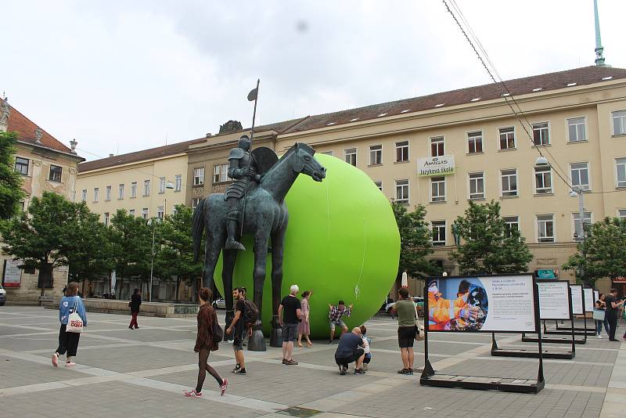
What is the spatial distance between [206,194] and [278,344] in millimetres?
42860

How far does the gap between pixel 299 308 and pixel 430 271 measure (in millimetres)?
28165

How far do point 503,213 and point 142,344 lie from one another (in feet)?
106

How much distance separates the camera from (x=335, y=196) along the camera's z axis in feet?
48.7

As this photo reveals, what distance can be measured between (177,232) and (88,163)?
40.6 metres

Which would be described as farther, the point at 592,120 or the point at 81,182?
the point at 81,182

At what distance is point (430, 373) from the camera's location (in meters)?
9.65

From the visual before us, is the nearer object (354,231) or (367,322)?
(354,231)

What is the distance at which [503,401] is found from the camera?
8008 millimetres

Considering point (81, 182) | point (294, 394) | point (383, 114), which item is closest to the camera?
point (294, 394)

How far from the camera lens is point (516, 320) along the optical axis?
9.10 metres

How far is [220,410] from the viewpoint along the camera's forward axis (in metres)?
7.18

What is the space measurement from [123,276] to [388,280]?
41.1 meters

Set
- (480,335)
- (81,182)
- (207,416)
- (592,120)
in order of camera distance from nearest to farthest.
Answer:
(207,416)
(480,335)
(592,120)
(81,182)

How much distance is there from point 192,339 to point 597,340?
48.1 ft

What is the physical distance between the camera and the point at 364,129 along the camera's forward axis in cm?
4697

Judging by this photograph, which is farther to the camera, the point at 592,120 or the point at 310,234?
the point at 592,120

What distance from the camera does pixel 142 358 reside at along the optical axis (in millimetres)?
11703

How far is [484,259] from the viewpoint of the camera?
116ft

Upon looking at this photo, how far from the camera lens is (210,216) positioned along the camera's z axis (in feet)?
48.0

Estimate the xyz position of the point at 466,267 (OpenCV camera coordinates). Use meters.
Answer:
(11.29, 4.28, 36.97)

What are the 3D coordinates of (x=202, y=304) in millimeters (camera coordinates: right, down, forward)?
(-1833, 1587, 8336)

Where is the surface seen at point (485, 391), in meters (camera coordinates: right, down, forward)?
(3.03, 3.21, 8.84)
